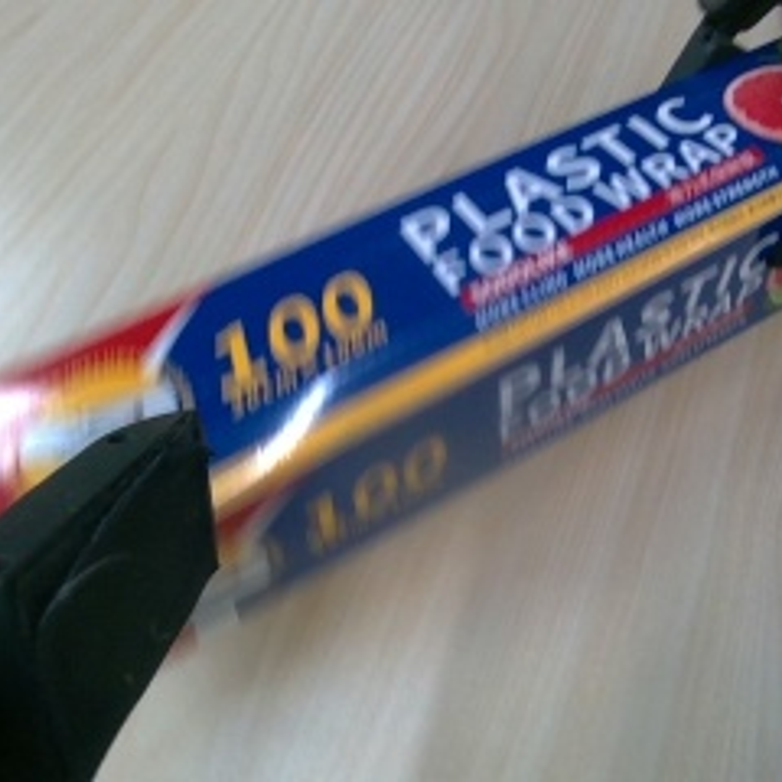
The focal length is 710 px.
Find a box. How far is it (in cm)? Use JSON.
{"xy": [389, 360], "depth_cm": 14.7}
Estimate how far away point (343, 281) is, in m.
0.155
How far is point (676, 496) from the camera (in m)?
0.243
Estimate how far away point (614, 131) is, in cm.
17.9
